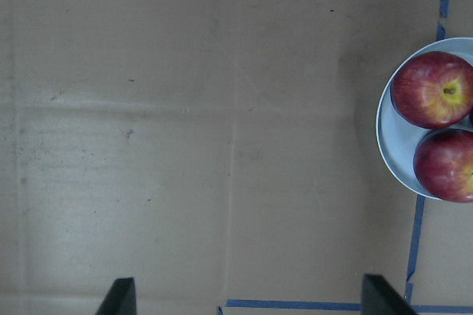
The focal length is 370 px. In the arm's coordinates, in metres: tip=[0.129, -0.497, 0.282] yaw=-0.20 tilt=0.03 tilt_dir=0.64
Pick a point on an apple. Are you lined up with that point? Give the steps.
Apple: at (431, 90)
Where the gripper would land: (225, 182)
Error right in the picture ≈ 0.200 m
Error up in the picture ≈ 0.097 m
Picture right, in the arm's axes = (cos(yaw), sin(yaw)) = (cos(-0.20), sin(-0.20)) = (0.980, -0.199)
Picture up, in the arm's axes = (-sin(yaw), cos(yaw)) = (0.199, 0.980)
Move = error right × picture right + error up × picture up = 0.200 × (0.980, -0.199) + 0.097 × (0.199, 0.980) = (0.215, 0.055) m
Goal = tip + move = (0.129, -0.497) + (0.215, 0.055) = (0.344, -0.442) m
Length of the move = √(0.215² + 0.055²) = 0.222 m
Lined up (within 0.02 m)? 0.222 ≥ 0.02, so no
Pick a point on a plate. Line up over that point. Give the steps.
Plate: at (399, 138)
Where the gripper would land: (225, 182)
Error right in the picture ≈ 0.202 m
Error up in the picture ≈ 0.047 m
Picture right, in the arm's axes = (cos(yaw), sin(yaw)) = (cos(-0.20), sin(-0.20)) = (0.980, -0.199)
Picture up, in the arm's axes = (-sin(yaw), cos(yaw)) = (0.199, 0.980)
Move = error right × picture right + error up × picture up = 0.202 × (0.980, -0.199) + 0.047 × (0.199, 0.980) = (0.207, 0.006) m
Goal = tip + move = (0.129, -0.497) + (0.207, 0.006) = (0.336, -0.491) m
Length of the move = √(0.207² + 0.006²) = 0.207 m
Already lined up (within 0.02 m)? 0.207 ≥ 0.02, so no
